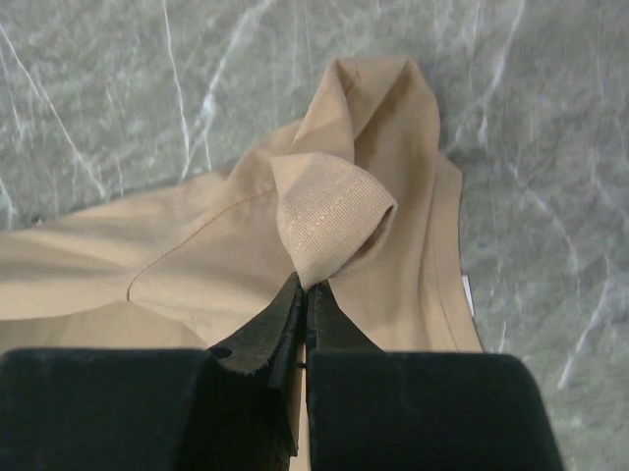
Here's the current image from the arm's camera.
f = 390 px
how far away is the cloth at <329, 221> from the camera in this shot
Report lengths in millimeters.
Approx. 146 millimeters.
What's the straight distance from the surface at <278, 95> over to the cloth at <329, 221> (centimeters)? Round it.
Approx. 19 centimeters.
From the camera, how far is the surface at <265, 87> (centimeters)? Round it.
Approx. 30 centimeters.
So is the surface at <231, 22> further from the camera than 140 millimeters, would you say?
Yes.
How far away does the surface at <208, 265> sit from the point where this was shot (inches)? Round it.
Approx. 12 inches.
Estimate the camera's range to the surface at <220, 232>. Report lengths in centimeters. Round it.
Approx. 31 centimeters.
